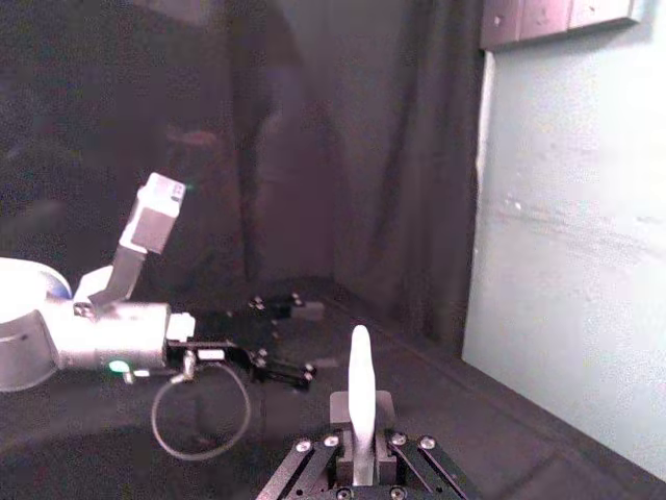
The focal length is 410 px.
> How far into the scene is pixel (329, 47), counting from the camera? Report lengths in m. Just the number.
0.765
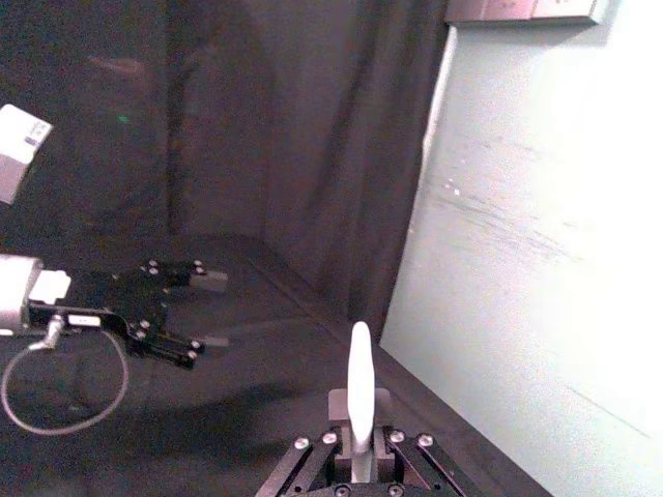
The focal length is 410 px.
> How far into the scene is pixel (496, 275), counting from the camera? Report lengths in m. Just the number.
0.739
